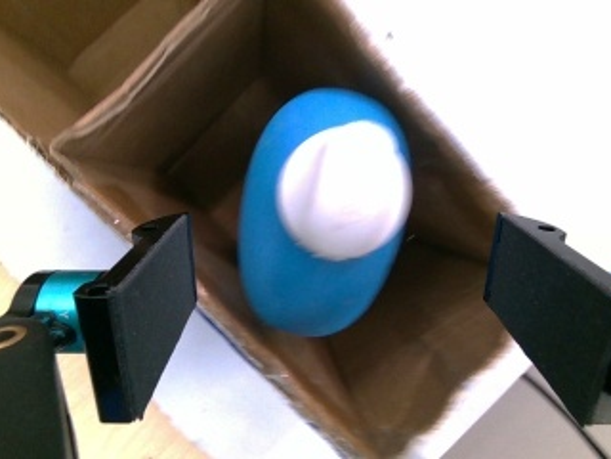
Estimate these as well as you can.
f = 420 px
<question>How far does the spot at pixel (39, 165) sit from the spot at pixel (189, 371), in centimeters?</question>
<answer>About 18 centimeters, straight-line.</answer>
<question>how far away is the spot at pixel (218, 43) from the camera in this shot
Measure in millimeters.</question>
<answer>Approximately 157 millimeters.</answer>
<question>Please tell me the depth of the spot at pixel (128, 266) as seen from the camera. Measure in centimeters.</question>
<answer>Its depth is about 7 centimeters.</answer>
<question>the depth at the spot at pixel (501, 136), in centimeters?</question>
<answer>I'd estimate 31 centimeters.</answer>
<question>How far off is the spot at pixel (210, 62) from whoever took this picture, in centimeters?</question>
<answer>That's 17 centimeters.</answer>
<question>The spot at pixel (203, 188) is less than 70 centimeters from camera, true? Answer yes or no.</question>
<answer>yes</answer>
